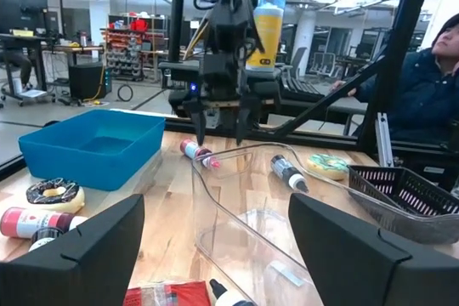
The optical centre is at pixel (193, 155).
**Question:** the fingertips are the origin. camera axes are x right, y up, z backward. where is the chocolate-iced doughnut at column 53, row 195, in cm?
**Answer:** [-20.2, -3.5, -26.7]

